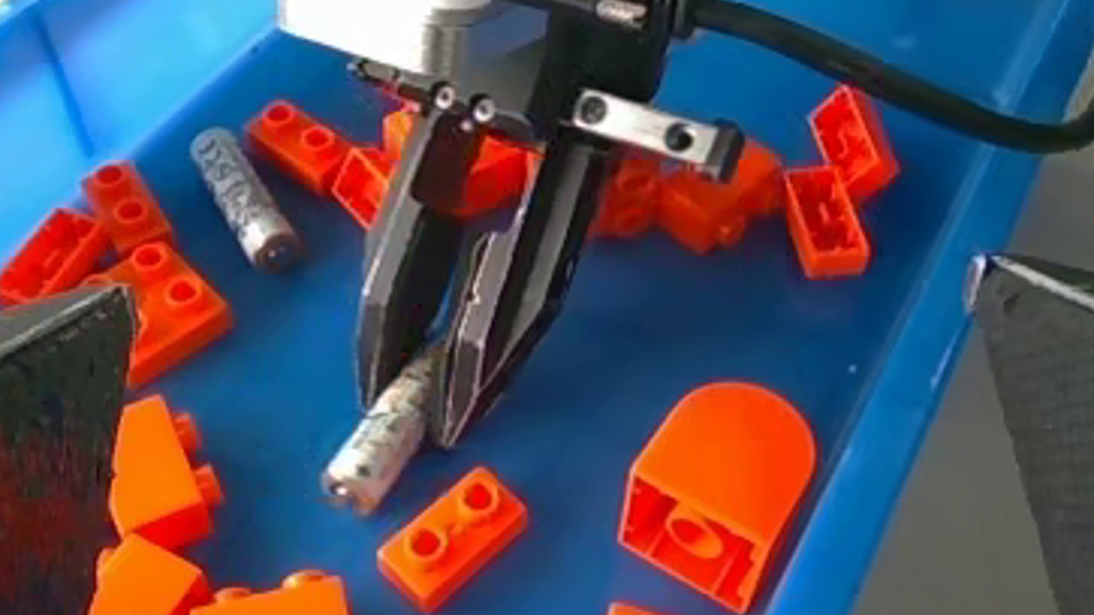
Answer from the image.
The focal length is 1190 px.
Prompt: what is distance between the silver battery at pixel (251,212) and the orange brick at pixel (453,541)
Response: ~10.0 centimetres.

Prompt: the orange brick at pixel (453,541), width
Response: ~1.6 centimetres.

Prompt: Whats the length of the orange brick at pixel (453,541)
Response: ~2.9 centimetres.

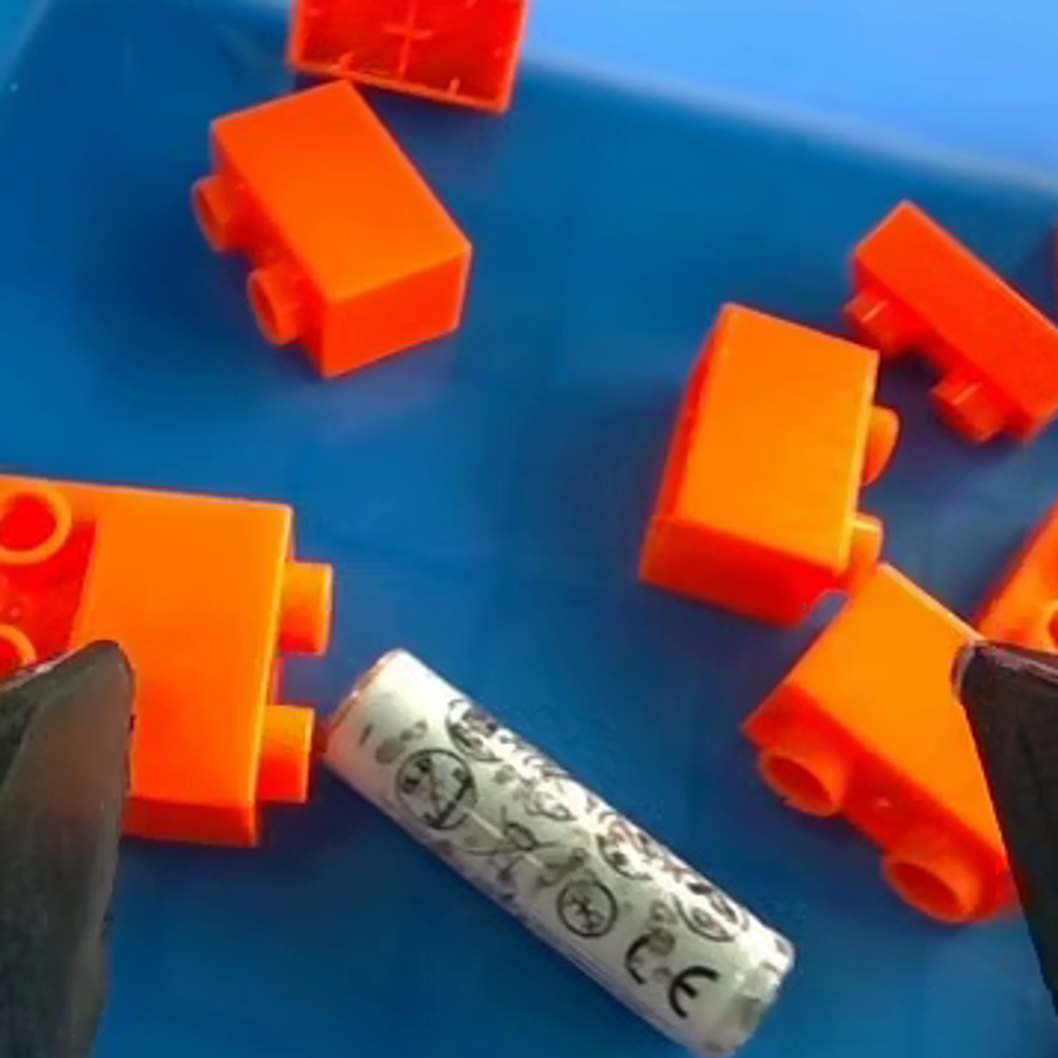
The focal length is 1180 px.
Prompt: what is distance between the silver battery at pixel (481,798) and the orange brick at pixel (777,443)
Response: ~5.3 centimetres.

Prompt: the silver battery, width
Response: ~1.3 centimetres.

Prompt: Whats the length of the silver battery
Response: ~4.7 centimetres.

